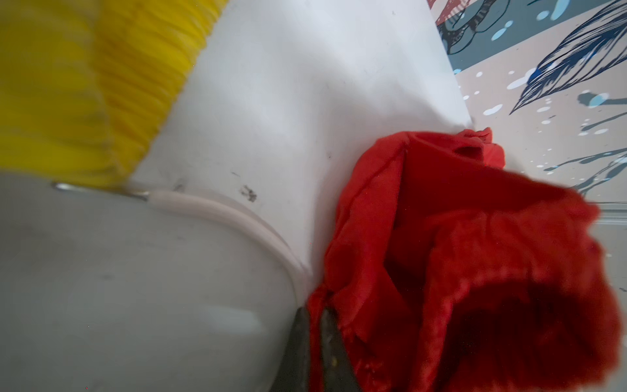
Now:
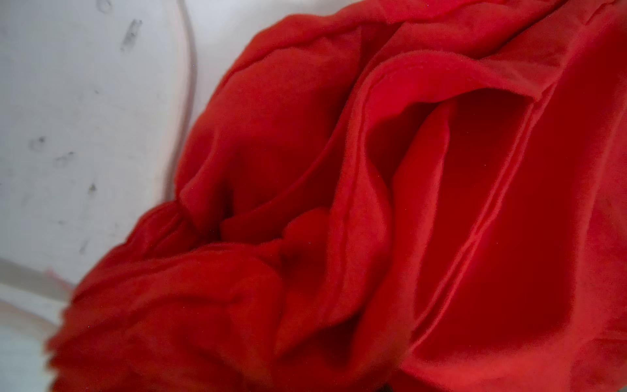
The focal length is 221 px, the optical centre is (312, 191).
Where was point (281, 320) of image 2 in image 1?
moved
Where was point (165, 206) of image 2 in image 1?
moved
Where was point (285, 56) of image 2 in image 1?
moved
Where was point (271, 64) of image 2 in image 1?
moved
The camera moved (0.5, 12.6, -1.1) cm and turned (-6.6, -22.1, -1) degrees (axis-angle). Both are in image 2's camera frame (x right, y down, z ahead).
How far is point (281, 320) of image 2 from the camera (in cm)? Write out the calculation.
Same point in image 1: it moved, so can't triangulate
Depth ~ 5.9 cm
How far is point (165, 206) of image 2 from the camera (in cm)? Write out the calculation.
Same point in image 1: it moved, so can't triangulate
Depth ~ 8.1 cm
